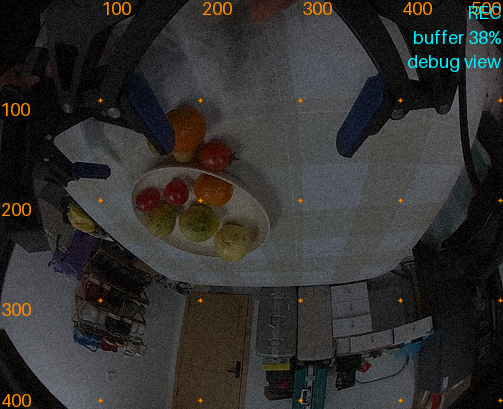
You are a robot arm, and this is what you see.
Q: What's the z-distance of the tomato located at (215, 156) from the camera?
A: ~16.7 cm
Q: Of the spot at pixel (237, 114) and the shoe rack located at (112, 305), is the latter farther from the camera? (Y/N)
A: Y
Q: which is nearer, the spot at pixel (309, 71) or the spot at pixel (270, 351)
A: The spot at pixel (309, 71)
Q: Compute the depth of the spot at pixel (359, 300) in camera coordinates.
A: ~138.7 cm
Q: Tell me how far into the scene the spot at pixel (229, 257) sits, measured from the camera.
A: ~25.8 cm
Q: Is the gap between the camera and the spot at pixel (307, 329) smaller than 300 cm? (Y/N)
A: Y
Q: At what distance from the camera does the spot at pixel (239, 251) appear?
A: ~25.4 cm
